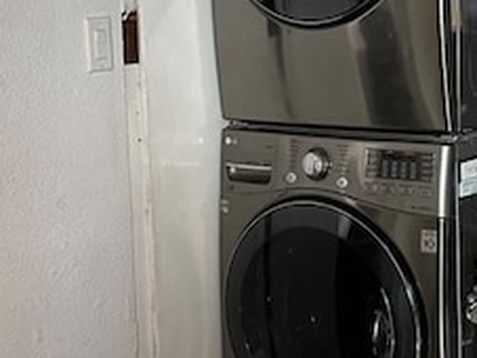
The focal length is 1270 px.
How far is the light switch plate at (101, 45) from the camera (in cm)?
255.1
